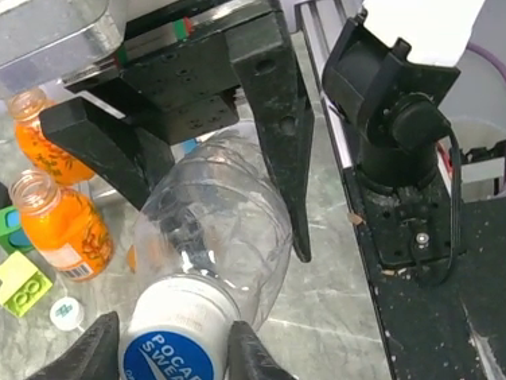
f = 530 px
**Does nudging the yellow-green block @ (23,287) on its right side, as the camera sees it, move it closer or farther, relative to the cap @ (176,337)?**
farther

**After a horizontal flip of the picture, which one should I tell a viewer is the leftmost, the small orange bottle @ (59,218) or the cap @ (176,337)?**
the cap

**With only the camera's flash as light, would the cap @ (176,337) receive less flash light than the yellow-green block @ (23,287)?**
no

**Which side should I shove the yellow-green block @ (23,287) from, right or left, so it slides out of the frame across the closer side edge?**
right

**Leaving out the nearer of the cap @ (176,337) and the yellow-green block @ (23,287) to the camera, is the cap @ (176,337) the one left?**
no

